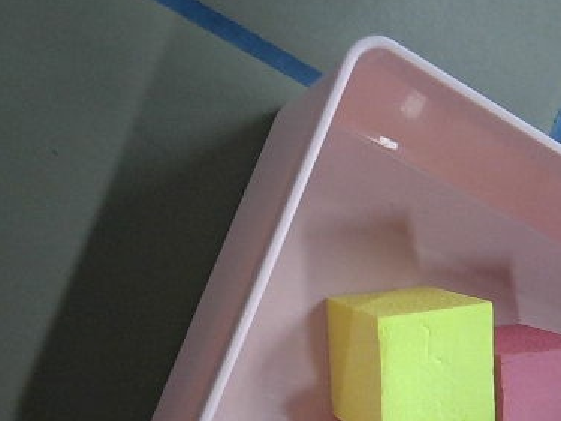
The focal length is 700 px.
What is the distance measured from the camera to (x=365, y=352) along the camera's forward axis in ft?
1.047

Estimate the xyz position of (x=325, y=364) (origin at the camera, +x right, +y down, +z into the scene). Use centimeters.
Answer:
(2.4, 8.1, 36.2)

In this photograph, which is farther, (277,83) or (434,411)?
(277,83)

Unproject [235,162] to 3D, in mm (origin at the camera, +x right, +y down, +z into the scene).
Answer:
(-22, -23, 345)

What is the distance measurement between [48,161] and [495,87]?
242mm

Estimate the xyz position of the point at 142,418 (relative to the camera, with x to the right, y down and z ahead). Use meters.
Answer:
(-0.066, 0.100, 0.332)

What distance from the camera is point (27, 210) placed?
0.316 meters

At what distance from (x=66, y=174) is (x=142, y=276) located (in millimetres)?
58

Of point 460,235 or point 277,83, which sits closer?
point 277,83

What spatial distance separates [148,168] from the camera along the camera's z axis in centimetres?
33.2

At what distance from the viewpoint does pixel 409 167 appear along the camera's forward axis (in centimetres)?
37.4

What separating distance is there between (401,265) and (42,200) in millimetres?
185

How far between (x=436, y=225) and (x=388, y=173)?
4.1cm

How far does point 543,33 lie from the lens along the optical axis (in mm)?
403

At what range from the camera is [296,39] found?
0.354 metres

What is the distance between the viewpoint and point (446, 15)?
0.382 m

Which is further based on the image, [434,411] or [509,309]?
[509,309]

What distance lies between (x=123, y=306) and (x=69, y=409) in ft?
0.175

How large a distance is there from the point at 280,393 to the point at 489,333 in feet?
0.362

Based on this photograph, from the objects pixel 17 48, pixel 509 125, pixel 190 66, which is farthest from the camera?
pixel 190 66

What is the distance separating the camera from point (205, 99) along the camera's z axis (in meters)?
0.340

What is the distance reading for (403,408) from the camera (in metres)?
0.309

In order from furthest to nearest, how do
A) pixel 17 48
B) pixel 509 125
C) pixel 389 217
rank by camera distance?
1. pixel 389 217
2. pixel 17 48
3. pixel 509 125
